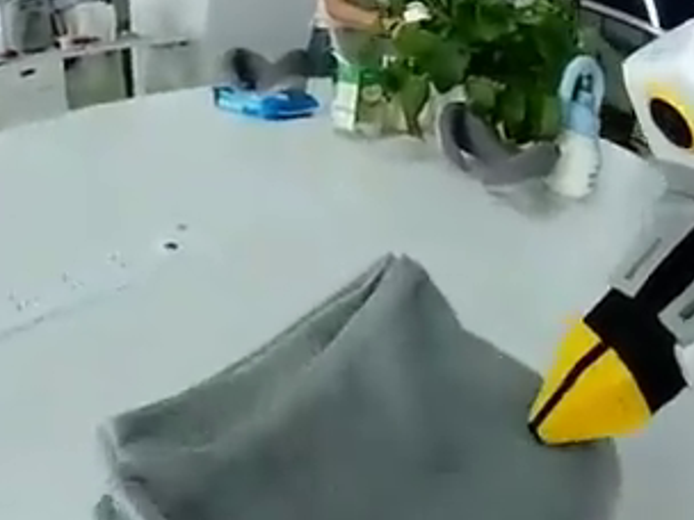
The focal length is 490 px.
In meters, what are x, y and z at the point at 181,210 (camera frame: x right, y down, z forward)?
(-0.143, -0.046, 0.408)

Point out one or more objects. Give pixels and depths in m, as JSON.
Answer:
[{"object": "white power strip", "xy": [33, 299], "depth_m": 0.270}, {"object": "grey towel", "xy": [359, 459], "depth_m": 0.157}]

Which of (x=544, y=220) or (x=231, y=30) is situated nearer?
(x=544, y=220)

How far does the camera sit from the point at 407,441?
0.172m

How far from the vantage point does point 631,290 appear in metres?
0.183

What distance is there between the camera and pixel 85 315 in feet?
0.862

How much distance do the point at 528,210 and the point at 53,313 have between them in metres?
0.516

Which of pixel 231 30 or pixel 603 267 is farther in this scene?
pixel 231 30

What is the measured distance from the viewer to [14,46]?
7.951 ft

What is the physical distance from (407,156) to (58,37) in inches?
122.76

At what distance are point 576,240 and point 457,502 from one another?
44.3cm

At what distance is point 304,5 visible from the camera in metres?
3.339

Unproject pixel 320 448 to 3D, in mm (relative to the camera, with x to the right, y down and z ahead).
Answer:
(-8, 64, 156)

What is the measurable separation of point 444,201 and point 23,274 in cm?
41.7

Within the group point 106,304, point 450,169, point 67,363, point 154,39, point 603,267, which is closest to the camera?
point 67,363

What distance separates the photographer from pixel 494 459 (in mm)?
179

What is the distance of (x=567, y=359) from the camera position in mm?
189

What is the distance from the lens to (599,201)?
71.4 cm
